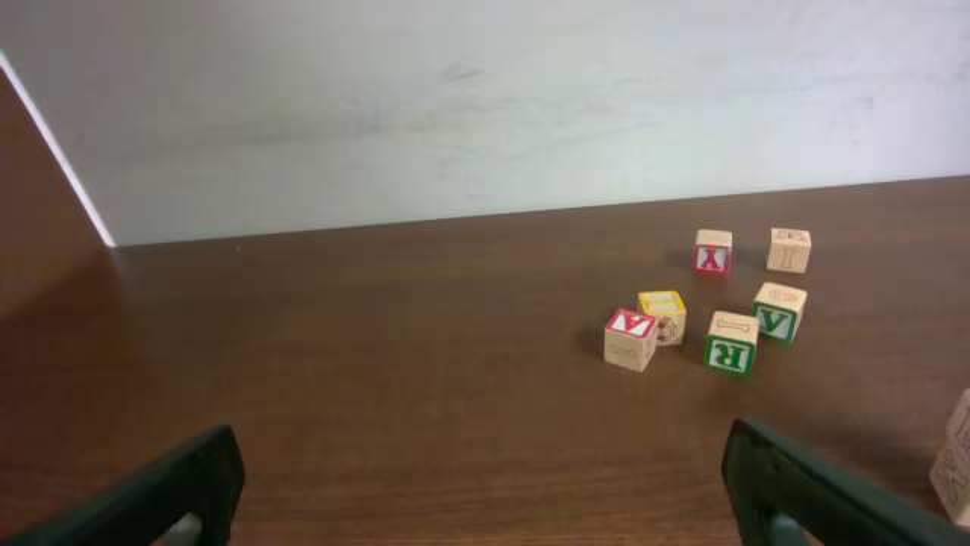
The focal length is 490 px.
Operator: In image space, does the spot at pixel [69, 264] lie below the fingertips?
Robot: no
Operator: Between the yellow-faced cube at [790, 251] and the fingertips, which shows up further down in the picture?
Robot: the fingertips
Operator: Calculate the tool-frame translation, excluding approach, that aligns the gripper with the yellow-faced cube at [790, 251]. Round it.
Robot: right by 27 centimetres; down by 10 centimetres
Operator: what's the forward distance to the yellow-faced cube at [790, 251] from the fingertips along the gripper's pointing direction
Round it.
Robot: 33 centimetres
